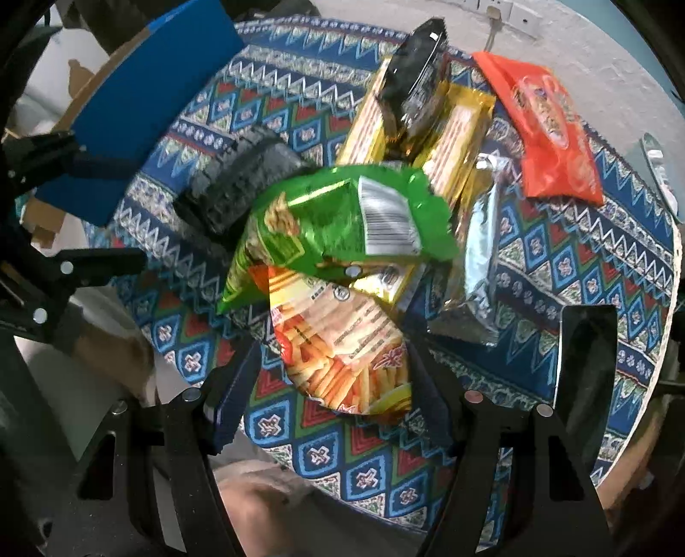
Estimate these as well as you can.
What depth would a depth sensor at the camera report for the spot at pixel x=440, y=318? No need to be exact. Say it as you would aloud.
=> Sixteen centimetres.
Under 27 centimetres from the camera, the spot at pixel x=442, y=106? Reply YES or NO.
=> YES.
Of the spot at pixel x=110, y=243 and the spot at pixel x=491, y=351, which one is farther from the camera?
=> The spot at pixel x=110, y=243.
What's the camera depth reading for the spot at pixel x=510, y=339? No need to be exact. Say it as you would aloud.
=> Fifteen centimetres.
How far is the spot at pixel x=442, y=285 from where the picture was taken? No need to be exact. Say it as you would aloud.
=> Seventeen centimetres.
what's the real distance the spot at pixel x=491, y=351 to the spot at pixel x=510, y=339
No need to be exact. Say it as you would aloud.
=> Two centimetres.
